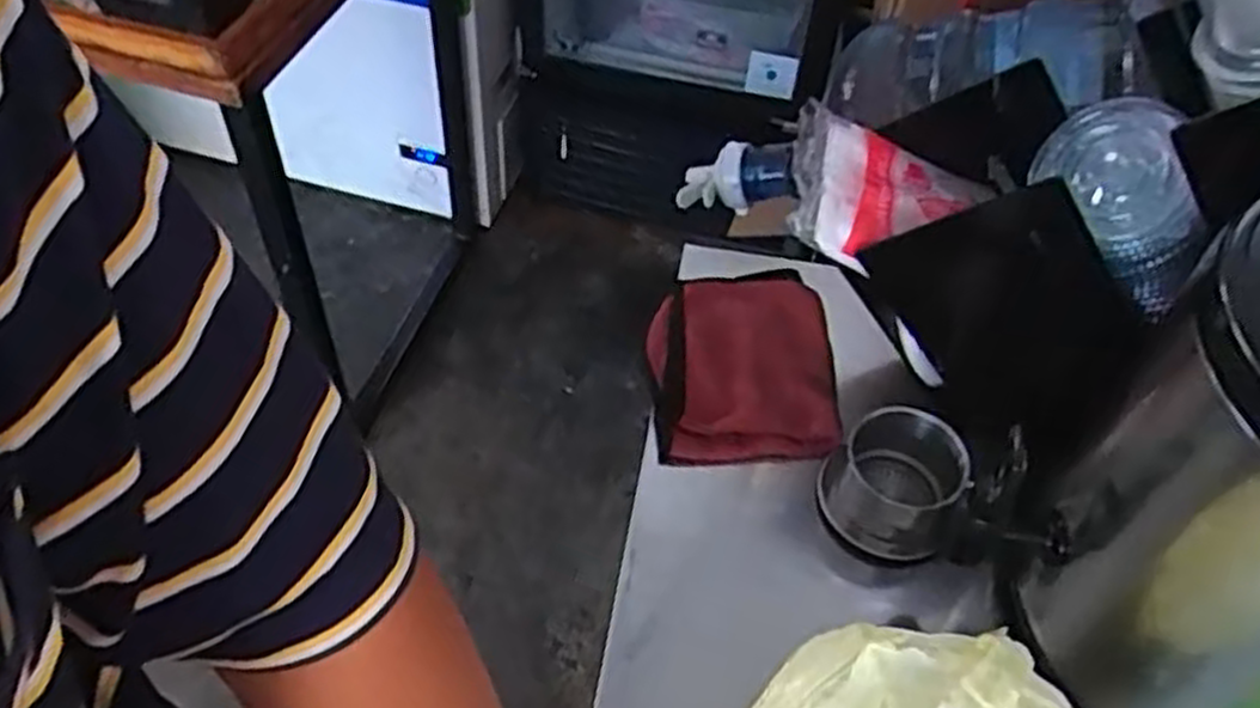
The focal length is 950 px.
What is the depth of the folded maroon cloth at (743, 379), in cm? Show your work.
Edges: (646, 369), (835, 370)
True size ~ 13.9 cm
Size in pixels = sqrt((835 - 646)**2 + (370 - 369)**2) = 189 px
Depth = focal length * true size / size in pixels = 950 * 13.9 / 189 = 69.9 cm
